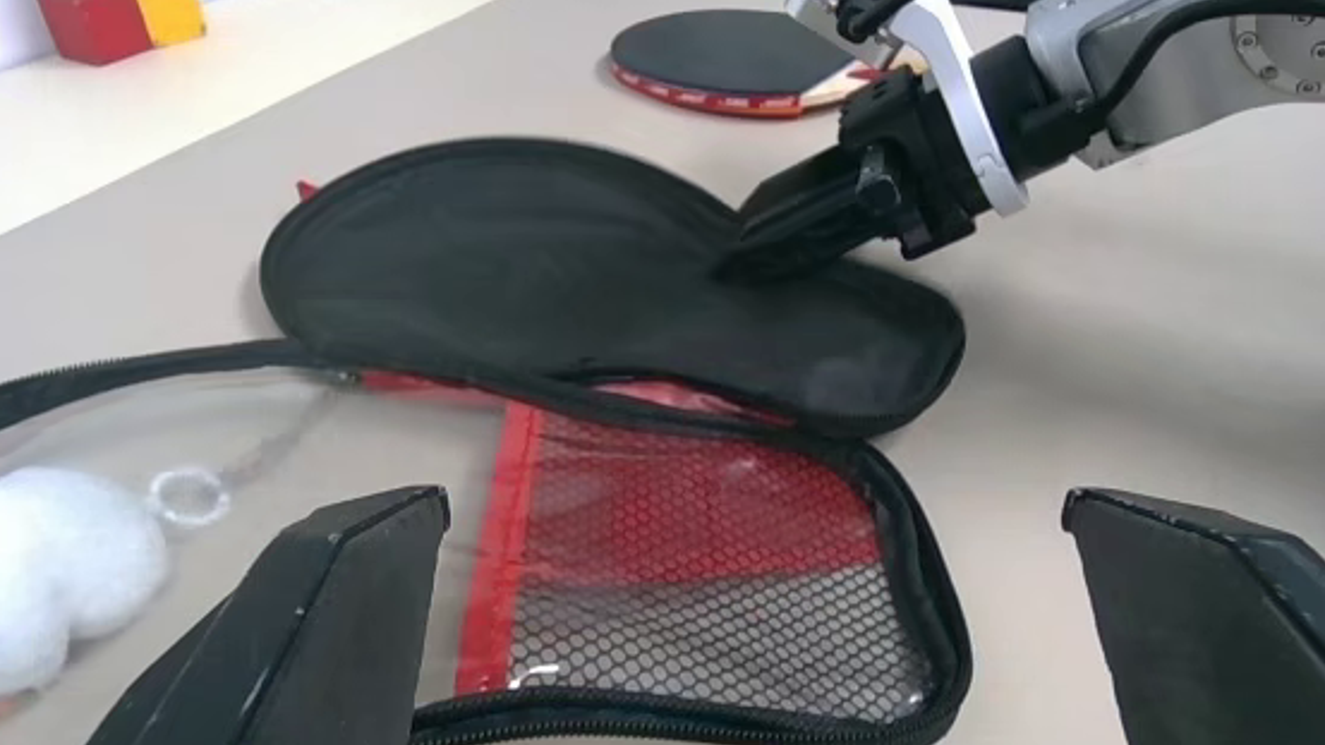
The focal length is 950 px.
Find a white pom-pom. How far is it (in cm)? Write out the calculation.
Position in the image: (37, 559)
Edges: (41, 468), (41, 686)
Apparent span = 686 - 468 = 218 px
True span: about 5.2 cm
Distance from the camera = focal length * true span / apparent span = 950 * 5.2 / 218 = 22.7 cm
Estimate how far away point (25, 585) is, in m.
0.22
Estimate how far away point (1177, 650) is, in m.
0.08
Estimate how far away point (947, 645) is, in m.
0.22
